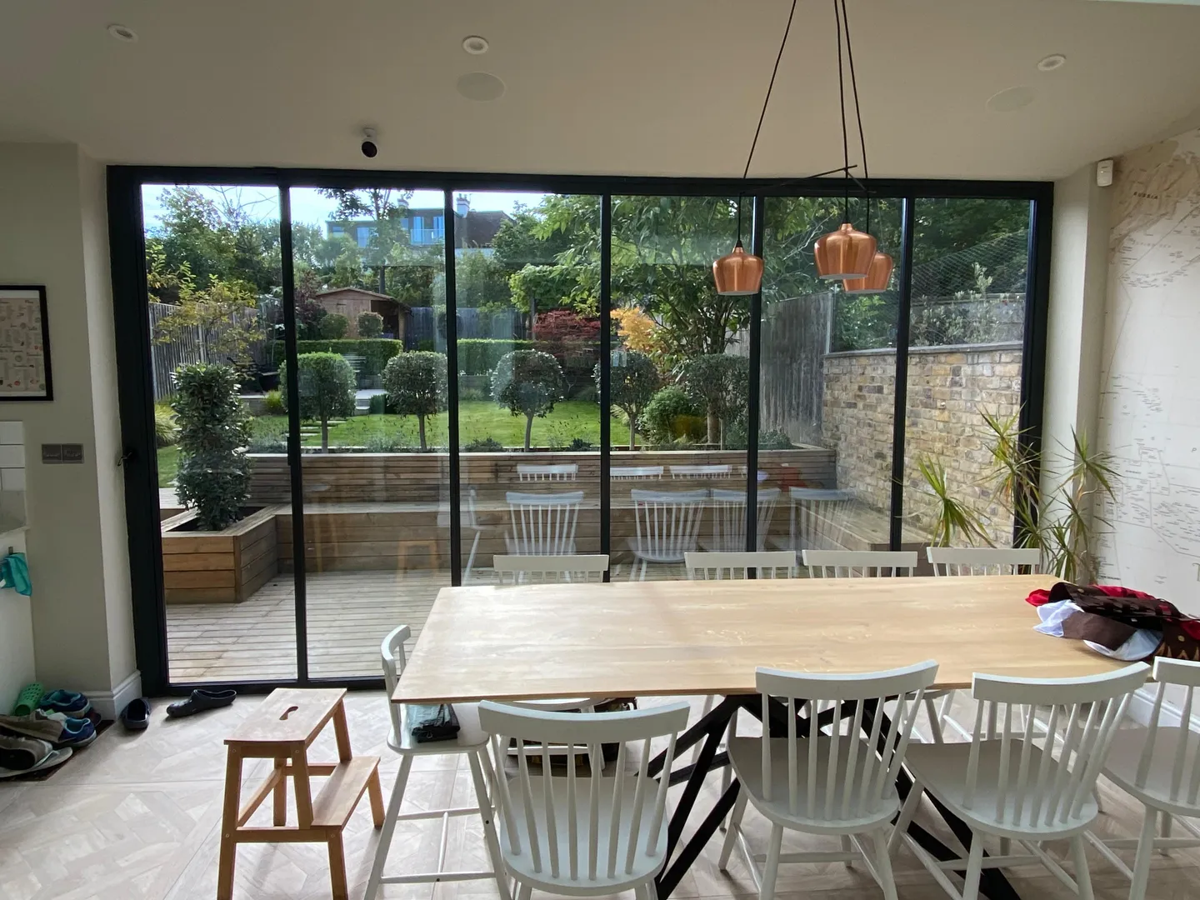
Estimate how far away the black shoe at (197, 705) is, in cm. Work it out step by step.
Opposite edges: (166, 709), (236, 692)
Real span parallel to the image plane ~ 34.1 cm
Span in pixels = sqrt((236 - 166)**2 + (709 - 692)**2) = 72 px
Focal length ~ 680 px
Distance from the camera = focal length * real span / span in pixels = 680 * 34.1 / 72 = 322.1 cm
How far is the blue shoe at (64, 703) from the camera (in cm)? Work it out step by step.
Opposite edges: (41, 698), (91, 708)
Real span parallel to the image plane ~ 22.8 cm
Span in pixels = sqrt((91 - 41)**2 + (708 - 698)**2) = 51 px
Distance from the camera = focal length * real span / span in pixels = 680 * 22.8 / 51 = 304.0 cm
